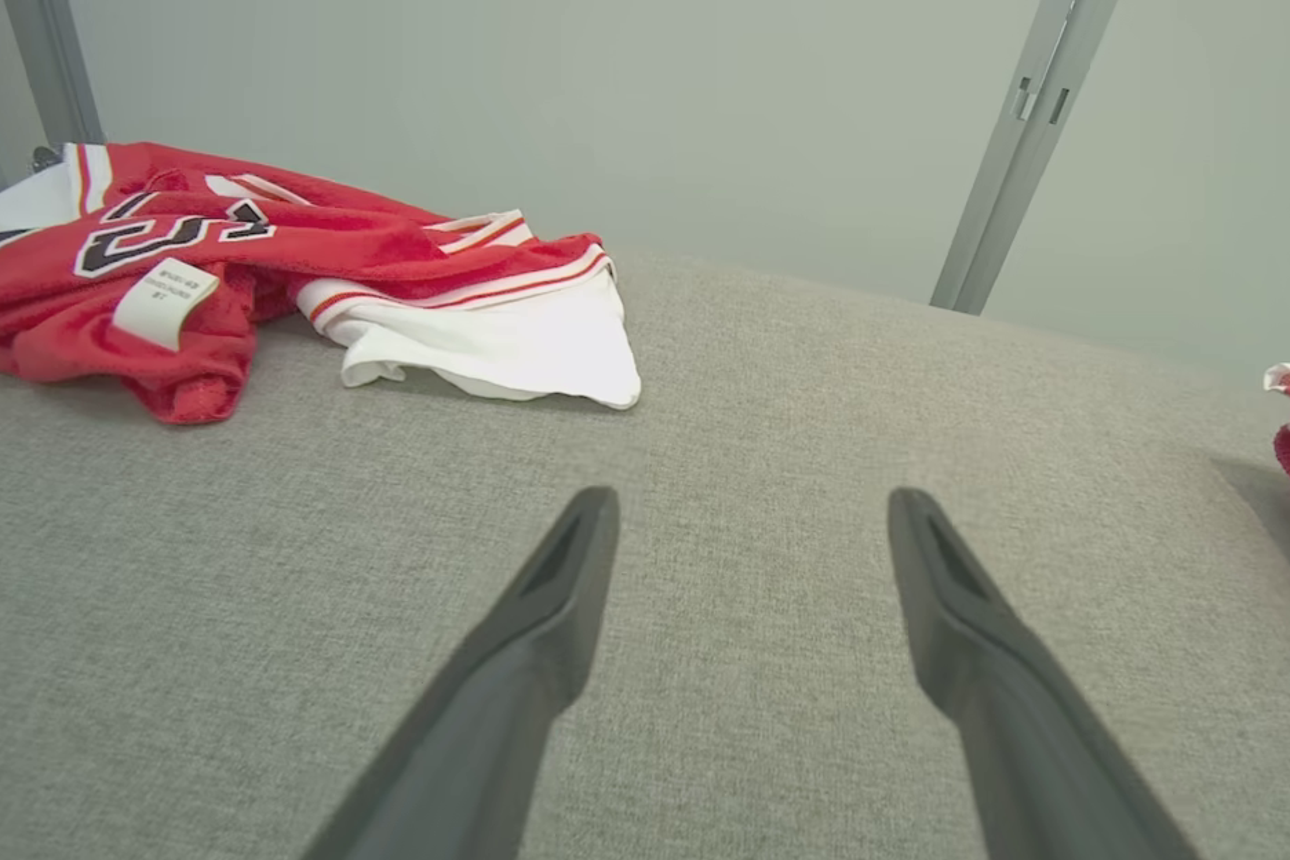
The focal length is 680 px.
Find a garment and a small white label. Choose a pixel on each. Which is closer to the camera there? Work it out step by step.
Garment: at (472, 301), depth: about 30.8 cm
Small white label: at (171, 291), depth: about 22.1 cm
Depths: 22.1 < 30.8
Answer: small white label
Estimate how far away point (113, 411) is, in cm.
22.7
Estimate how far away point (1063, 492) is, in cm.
28.9
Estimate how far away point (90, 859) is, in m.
0.136
